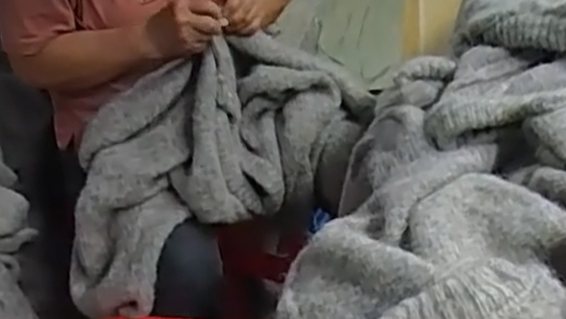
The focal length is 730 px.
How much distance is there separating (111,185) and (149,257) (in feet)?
0.382

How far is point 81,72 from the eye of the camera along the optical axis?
40.16 inches

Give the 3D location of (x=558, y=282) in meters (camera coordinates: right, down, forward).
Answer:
(0.170, 0.076, 0.453)

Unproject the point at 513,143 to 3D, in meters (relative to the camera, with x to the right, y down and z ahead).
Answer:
(0.196, -0.014, 0.623)

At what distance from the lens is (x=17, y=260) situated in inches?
44.31

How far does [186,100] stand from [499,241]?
61.3 cm

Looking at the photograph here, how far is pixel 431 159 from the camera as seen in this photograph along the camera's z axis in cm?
61.7

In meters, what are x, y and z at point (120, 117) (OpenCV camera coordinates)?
(-0.226, -0.058, 1.015)

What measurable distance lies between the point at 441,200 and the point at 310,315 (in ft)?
0.425

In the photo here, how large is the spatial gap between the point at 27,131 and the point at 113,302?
0.431 meters

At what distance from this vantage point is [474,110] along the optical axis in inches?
24.75

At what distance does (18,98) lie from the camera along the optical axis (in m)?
1.248

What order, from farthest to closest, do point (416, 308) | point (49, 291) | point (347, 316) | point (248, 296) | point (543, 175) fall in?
point (248, 296), point (49, 291), point (543, 175), point (347, 316), point (416, 308)

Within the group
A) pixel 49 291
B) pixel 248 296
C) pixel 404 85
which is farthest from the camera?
pixel 248 296

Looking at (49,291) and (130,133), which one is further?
(49,291)

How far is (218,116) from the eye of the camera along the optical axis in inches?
39.16

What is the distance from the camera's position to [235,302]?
1.486 m

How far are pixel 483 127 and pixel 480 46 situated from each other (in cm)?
14.7

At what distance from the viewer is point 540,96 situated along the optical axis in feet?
1.951

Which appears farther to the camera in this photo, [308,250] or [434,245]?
[308,250]

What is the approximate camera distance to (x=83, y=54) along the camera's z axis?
3.285 feet

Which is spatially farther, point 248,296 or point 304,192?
point 248,296

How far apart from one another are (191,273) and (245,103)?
0.254m
